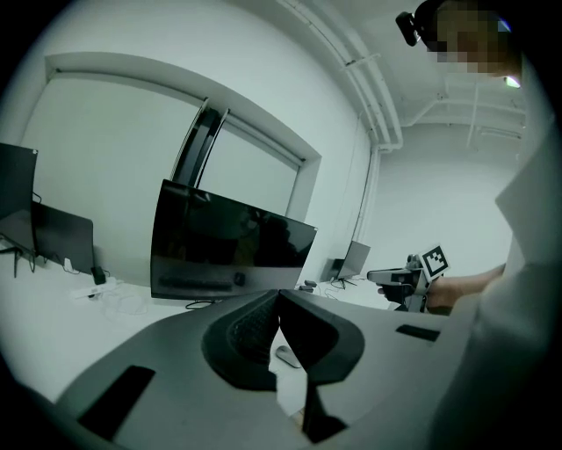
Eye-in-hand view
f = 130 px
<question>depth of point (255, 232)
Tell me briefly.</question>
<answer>16.8 in, roughly.</answer>
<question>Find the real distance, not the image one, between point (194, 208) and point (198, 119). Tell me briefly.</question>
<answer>Straight line: 26.6 in.</answer>
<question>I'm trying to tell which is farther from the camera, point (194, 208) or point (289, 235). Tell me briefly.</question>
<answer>Point (289, 235), by depth.</answer>
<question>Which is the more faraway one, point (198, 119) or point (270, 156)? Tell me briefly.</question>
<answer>Looks like point (270, 156).</answer>
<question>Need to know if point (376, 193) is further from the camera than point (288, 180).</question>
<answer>yes</answer>
